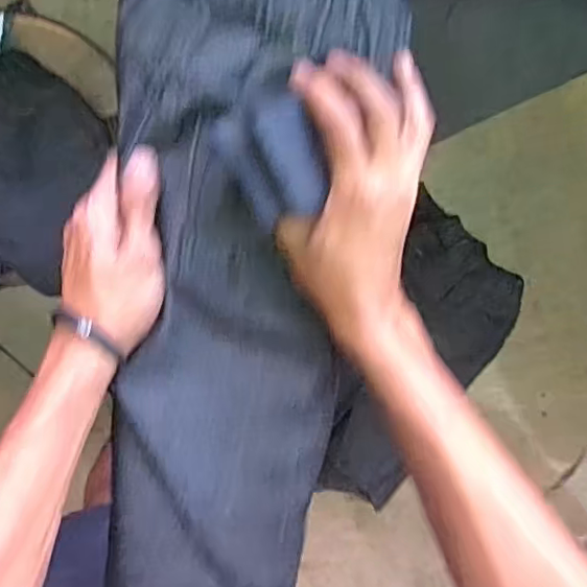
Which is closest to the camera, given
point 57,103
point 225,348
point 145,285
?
point 145,285

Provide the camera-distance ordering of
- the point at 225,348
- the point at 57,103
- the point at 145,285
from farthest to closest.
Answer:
the point at 57,103 → the point at 225,348 → the point at 145,285

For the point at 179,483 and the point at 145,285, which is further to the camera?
the point at 179,483

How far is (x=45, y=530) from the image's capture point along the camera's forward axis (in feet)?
1.072

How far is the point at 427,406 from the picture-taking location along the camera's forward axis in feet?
1.191

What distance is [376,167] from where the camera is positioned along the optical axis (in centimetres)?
35.7

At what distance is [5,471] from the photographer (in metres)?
0.315

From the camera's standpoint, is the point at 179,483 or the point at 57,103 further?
the point at 57,103

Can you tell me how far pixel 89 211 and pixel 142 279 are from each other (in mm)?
53

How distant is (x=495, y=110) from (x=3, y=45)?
986mm

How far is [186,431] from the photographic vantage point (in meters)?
0.399

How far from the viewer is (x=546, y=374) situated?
56.35 inches

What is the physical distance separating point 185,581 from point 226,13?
0.363 m

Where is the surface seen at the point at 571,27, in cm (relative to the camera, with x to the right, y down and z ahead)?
(53.2, -51.5, 120.4)

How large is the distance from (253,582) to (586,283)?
48.10 inches

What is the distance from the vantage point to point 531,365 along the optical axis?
4.701 feet

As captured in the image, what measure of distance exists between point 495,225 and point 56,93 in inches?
37.87

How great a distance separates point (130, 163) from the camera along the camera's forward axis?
1.208 ft

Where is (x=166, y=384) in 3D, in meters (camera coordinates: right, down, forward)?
(-0.082, 0.057, 0.389)

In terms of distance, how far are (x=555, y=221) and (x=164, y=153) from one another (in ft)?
3.915

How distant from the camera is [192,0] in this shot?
0.355 meters

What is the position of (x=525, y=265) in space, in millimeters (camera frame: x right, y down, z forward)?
(499, -65, 1395)
